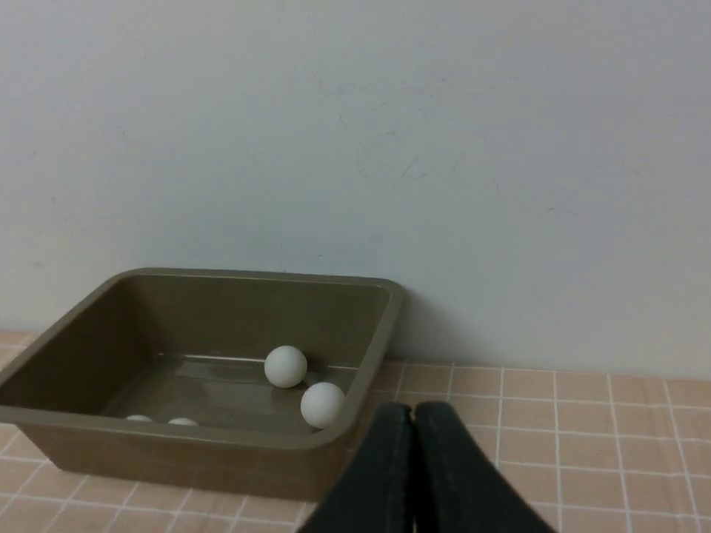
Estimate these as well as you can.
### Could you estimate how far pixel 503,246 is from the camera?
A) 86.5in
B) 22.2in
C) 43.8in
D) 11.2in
B

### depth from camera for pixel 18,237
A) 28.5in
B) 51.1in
A

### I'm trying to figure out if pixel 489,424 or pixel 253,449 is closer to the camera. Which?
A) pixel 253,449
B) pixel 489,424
A

